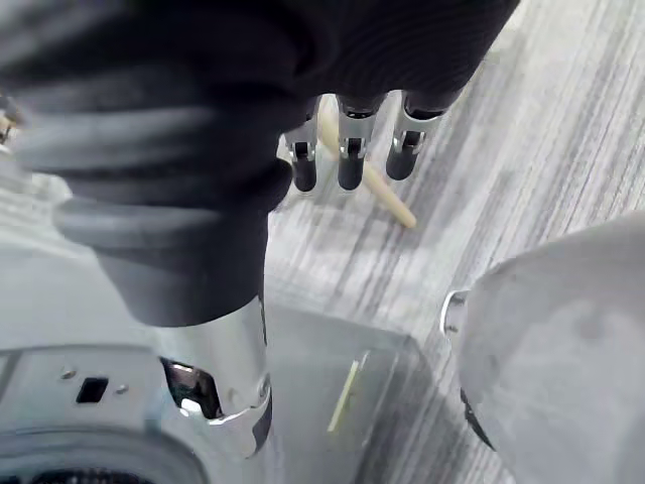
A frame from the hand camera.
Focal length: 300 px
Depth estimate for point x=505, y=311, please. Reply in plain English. It's 148 mm away.
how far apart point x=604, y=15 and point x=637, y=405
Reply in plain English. Somewhere around 677 mm.
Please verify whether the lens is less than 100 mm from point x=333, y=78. Yes.
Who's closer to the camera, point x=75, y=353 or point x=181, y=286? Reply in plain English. point x=181, y=286
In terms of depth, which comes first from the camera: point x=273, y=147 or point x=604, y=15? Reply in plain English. Pretty sure it's point x=273, y=147.
